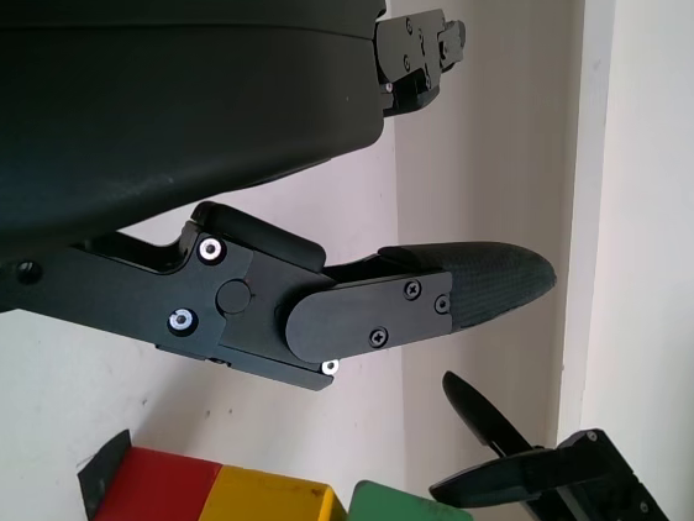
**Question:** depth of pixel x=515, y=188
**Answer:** 54.0 cm

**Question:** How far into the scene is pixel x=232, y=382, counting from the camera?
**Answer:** 32.3 cm

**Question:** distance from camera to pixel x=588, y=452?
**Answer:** 22.7 cm

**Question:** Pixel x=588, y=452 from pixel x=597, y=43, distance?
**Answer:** 34.7 cm

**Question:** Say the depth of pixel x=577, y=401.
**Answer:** 54.6 cm

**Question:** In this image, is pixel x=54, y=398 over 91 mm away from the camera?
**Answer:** yes

